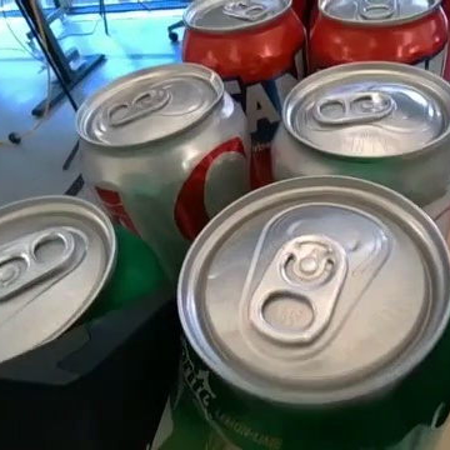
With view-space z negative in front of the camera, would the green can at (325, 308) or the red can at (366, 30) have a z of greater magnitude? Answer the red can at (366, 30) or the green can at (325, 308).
The red can.

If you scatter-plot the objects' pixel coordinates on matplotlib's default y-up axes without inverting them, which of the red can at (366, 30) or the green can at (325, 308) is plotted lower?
The red can.

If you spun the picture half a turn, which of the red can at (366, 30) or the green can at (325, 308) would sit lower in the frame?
The red can.

